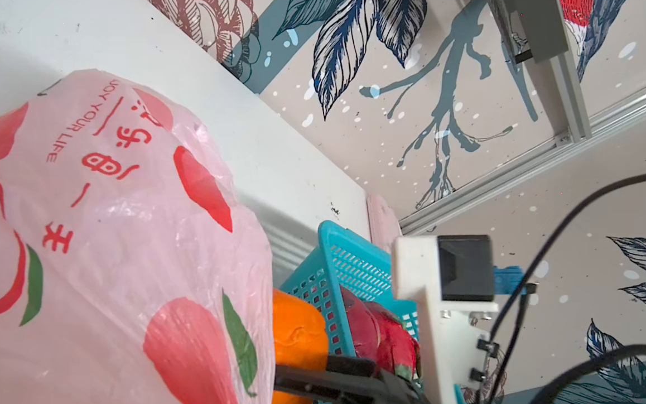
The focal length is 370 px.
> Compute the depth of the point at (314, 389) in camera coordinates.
0.175 meters.
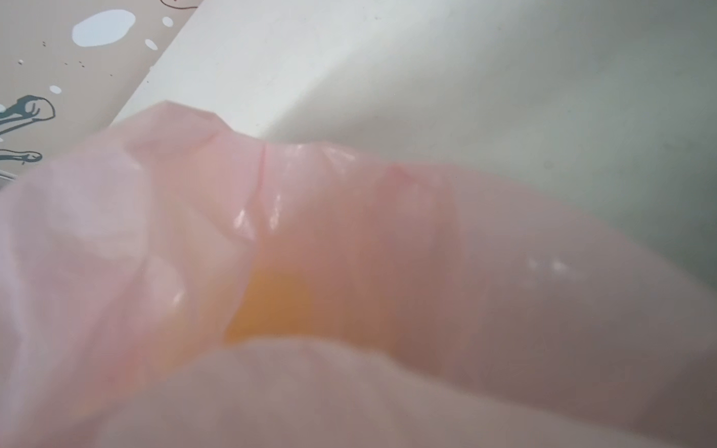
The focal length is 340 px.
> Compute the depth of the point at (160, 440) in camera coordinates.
0.086 meters.
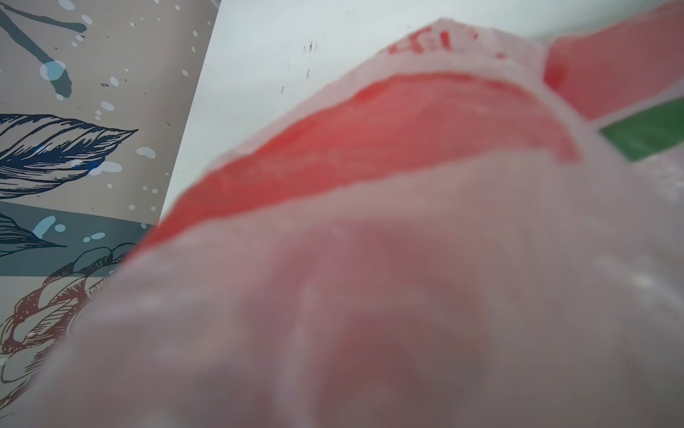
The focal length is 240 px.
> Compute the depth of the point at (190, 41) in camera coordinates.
0.464 meters.
